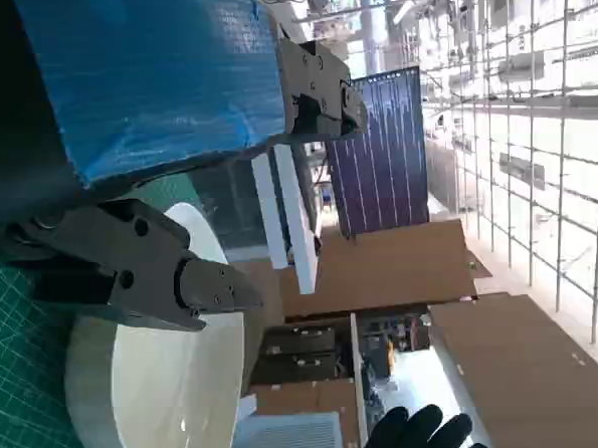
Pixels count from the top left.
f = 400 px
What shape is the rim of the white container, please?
Rounded, like an oval
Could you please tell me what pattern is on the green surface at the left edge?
It is marked with a grid of thin, light lines.
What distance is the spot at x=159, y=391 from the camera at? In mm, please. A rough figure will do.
about 356 mm
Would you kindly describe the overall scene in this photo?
The view is tilted and shows a cluttered indoor workspace, with dark gripper parts in the foreground near a white container. Brown cardboard-like panels and an open box holding assorted items lie beyond, and a wire grid stands on the right. A dark gloved hand or something similar reaches in at the bottom.
